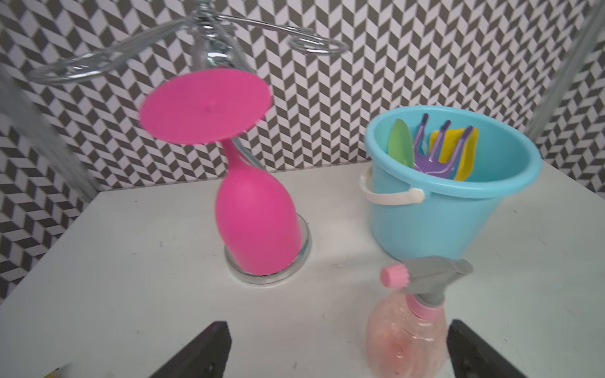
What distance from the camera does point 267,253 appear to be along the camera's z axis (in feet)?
0.764

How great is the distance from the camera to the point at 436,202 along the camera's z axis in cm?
25.1

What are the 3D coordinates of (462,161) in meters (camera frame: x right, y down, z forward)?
(0.254, -0.041, 0.338)

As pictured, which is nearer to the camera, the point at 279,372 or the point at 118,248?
the point at 279,372

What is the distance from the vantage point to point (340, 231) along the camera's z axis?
1.360ft

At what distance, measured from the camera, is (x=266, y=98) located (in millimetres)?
146

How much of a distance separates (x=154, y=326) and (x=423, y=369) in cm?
33.8

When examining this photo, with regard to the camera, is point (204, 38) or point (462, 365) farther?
point (204, 38)

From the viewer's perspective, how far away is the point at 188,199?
516 millimetres

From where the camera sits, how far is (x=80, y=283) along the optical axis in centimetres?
38.0

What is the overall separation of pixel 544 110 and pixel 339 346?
0.793 meters

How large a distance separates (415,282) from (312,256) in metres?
0.248

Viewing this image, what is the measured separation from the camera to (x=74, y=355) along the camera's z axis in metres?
0.303

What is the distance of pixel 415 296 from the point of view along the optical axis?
0.573ft

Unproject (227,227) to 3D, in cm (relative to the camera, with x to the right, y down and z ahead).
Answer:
(-6.7, 3.4, 21.1)

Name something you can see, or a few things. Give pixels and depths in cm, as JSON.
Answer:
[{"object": "bottle", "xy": [406, 334], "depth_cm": 19.6}, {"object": "bright pink cup", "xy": [255, 220], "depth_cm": 20.7}]

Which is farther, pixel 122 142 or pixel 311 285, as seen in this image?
pixel 122 142

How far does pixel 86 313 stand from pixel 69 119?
0.376 metres
